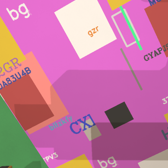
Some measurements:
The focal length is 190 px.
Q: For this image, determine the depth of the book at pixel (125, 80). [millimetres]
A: 128 millimetres
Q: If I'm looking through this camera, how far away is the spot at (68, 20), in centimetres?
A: 12.6 centimetres
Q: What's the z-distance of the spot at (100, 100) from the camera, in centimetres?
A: 13.3 centimetres
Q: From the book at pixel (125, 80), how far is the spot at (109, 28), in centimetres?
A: 3.6 centimetres
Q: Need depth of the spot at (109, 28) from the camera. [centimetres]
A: 12.4 centimetres
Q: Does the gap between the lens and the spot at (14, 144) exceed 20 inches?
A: nope
